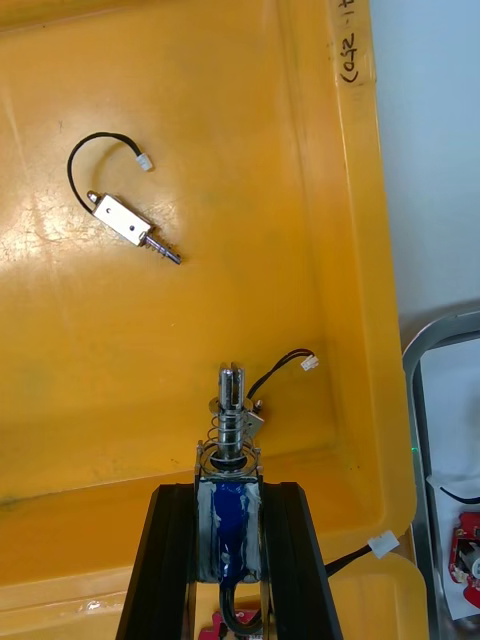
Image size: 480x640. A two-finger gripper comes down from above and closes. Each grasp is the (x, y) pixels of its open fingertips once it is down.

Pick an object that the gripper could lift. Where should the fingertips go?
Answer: [[111, 168], [131, 116]]

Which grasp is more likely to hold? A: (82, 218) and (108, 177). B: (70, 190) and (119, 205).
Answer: A

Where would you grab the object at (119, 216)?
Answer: [[117, 251], [151, 196]]

